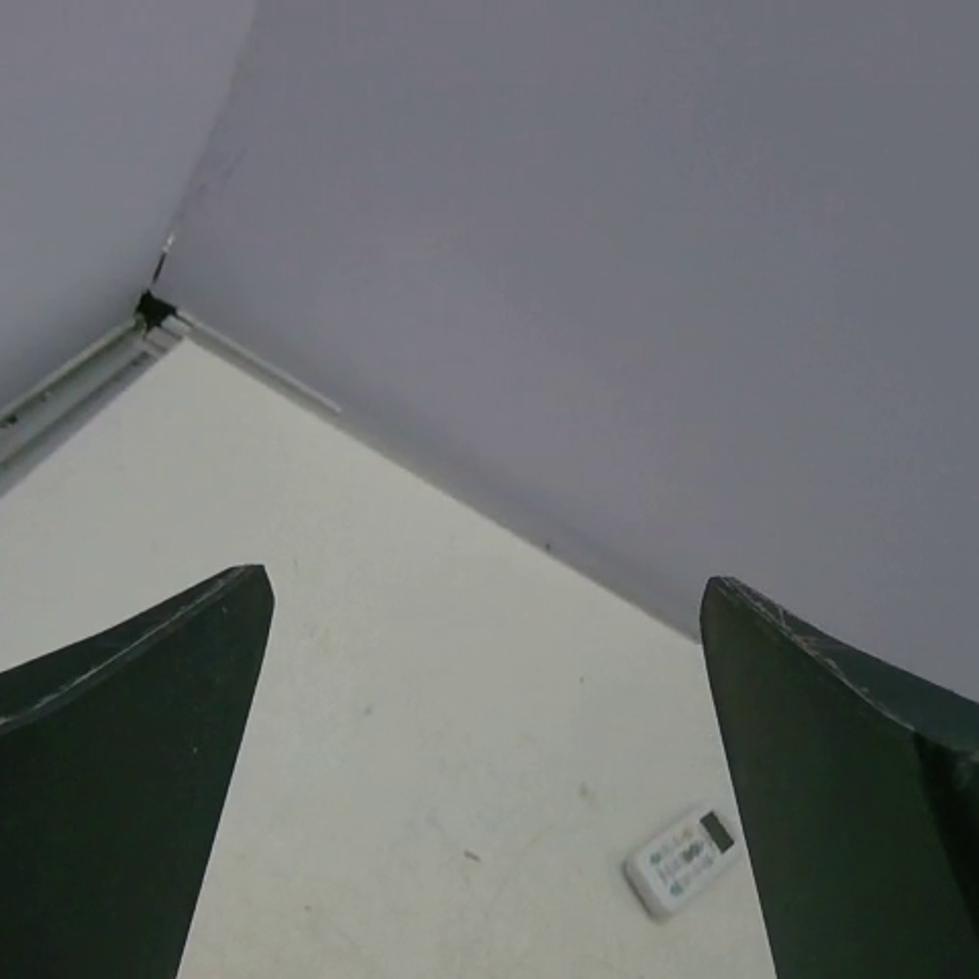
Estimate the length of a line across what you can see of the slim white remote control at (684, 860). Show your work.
Actual span: about 4.7 cm
Endpoints: (665, 833), (702, 886)
Span in the image = sqrt((702 - 665)^2 + (886 - 833)^2) = 65 px
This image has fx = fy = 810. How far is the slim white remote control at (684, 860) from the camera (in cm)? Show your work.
Depth = focal length * actual span / span in the image = 810 * 4.7 / 65 = 58.6 cm
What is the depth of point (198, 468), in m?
0.646
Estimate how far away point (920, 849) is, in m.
0.070
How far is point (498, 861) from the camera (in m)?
0.551
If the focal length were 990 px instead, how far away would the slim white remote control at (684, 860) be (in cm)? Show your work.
Depth = focal length * actual span / span in the image = 990 * 4.7 / 65 = 71.6 cm
